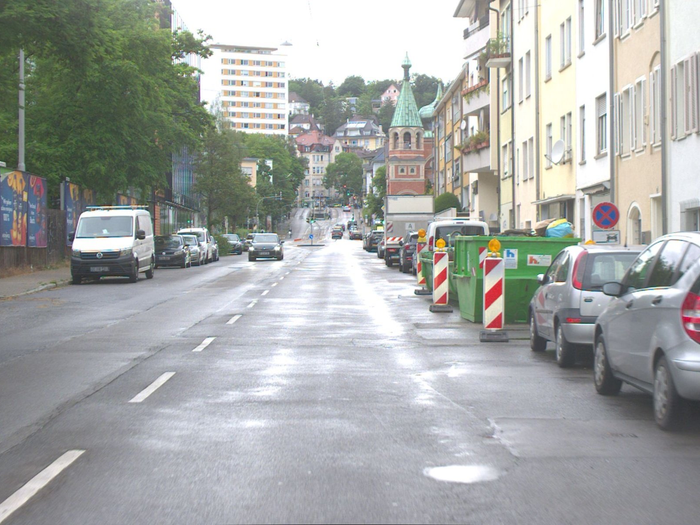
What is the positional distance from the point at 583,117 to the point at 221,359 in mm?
33119

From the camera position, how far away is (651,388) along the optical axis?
1300 cm

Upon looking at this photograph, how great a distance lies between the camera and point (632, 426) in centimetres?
1225

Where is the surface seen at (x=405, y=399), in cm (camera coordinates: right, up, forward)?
(52, -127, 1393)

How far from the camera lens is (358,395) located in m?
13.9

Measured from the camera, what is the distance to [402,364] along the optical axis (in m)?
17.5

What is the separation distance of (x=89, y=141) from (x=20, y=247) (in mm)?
13950

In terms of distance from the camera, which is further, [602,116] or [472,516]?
[602,116]

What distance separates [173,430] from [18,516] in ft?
11.6

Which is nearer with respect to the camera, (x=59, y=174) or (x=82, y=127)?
(x=59, y=174)

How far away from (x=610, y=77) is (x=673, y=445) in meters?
33.4

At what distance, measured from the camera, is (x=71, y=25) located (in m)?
30.0

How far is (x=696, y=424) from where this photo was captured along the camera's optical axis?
1157 cm

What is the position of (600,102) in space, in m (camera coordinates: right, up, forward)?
(7.55, 4.81, 45.30)

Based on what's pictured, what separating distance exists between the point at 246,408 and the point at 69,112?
52759mm

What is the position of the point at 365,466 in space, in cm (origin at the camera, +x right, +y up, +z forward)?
(10, -135, 1001)

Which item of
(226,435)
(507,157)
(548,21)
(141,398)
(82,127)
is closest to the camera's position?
(226,435)

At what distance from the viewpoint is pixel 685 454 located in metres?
10.7

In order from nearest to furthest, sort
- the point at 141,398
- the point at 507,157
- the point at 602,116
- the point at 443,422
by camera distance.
the point at 443,422
the point at 141,398
the point at 602,116
the point at 507,157

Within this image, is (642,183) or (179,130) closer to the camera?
(642,183)

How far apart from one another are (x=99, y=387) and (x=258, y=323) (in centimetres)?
907

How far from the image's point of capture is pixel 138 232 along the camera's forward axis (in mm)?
46295

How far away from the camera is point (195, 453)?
414 inches
